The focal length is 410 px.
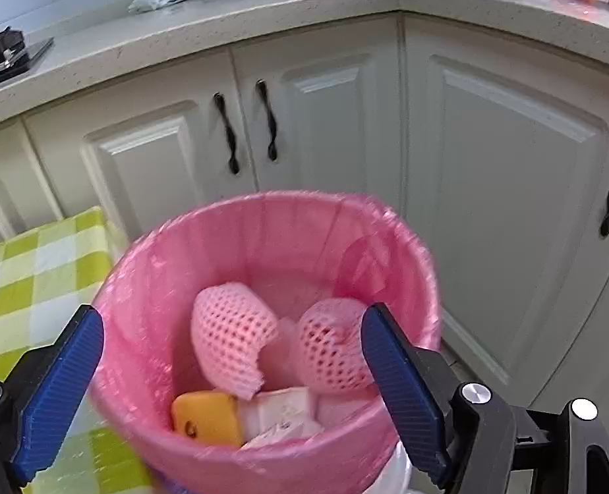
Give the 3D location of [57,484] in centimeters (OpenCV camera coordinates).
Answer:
(-16.9, 18.2, 22.0)

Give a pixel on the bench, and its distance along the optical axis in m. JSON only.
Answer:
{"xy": [0, 287], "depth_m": 0.387}

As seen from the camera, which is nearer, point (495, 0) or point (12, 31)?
point (495, 0)

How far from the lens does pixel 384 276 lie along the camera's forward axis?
322 mm

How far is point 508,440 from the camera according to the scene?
0.223 ft

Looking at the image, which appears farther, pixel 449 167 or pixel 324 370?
pixel 449 167

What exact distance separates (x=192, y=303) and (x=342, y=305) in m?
0.14

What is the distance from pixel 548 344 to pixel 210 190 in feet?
2.01

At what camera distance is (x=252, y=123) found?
0.58 m

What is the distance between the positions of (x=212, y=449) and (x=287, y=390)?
0.556ft

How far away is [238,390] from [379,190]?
558 millimetres

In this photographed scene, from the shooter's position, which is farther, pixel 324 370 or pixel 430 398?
pixel 324 370

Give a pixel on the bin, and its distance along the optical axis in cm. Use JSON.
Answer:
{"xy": [151, 300], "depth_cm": 32.0}

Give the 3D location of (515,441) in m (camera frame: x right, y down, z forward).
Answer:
(0.044, 0.040, 0.068)

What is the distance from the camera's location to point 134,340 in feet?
0.96

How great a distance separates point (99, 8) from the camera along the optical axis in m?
0.79

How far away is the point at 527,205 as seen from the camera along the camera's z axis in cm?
53.2

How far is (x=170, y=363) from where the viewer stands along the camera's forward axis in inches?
13.37

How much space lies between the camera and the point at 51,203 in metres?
0.49
